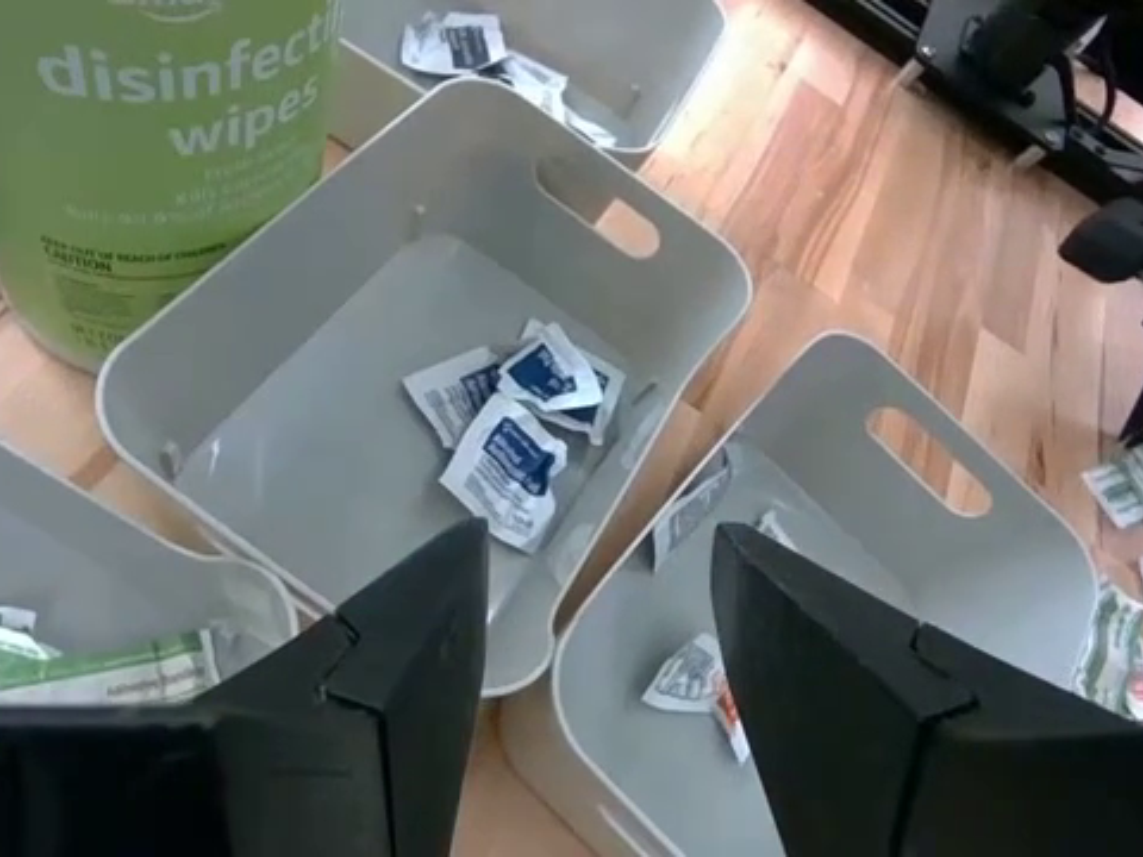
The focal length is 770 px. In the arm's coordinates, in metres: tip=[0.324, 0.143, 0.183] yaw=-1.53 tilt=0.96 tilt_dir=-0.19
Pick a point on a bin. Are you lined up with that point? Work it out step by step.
Bin: at (634, 770)
Going straight down, the gripper lands at: (407, 771)
Offset right in the image ≈ 0.080 m
Offset up in the image ≈ 0.004 m
Image right, in the arm's axes = (cos(yaw), sin(yaw)) = (cos(-1.53), sin(-1.53)) = (0.041, -0.999)
Image up, in the arm's axes = (-sin(yaw), cos(yaw)) = (0.999, 0.041)
Move = offset right · image right + offset up · image up = 0.080 · (0.041, -0.999) + 0.004 · (0.999, 0.041) = (0.007, -0.080) m
New position = tip + move = (0.324, 0.143) + (0.007, -0.080) = (0.331, 0.063) m
Length of the move = √(0.007² + (-0.080)²) = 0.080 m
Lined up (within 0.02 m)? 0.080 ≥ 0.02, so no
